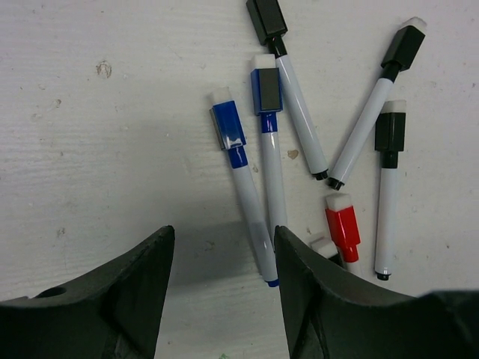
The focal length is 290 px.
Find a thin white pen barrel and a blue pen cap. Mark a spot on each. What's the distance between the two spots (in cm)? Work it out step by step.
Thin white pen barrel: pixel (290, 85), depth: about 15.6 cm
Blue pen cap: pixel (225, 116), depth: about 14.4 cm
Gap in the image plane: about 3.9 cm
Depth gap = 15.6 - 14.4 = 1.2 cm
Straight-line distance = sqrt(gap in the image plane^2 + depth gap^2) = sqrt(3.9^2 + 1.2^2) = 4.1 cm
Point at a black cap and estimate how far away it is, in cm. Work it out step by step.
Pixel: (408, 39)
Edge pixels: (393, 39), (417, 50)
Apparent span = sqrt((417 - 393)^2 + (50 - 39)^2) = 26 px
Actual span: about 1.6 cm
Distance = focal length * actual span / apparent span = 290 * 1.6 / 26 = 17.8 cm
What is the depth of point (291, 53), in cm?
16.3
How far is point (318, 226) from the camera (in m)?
0.18
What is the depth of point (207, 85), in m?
0.15
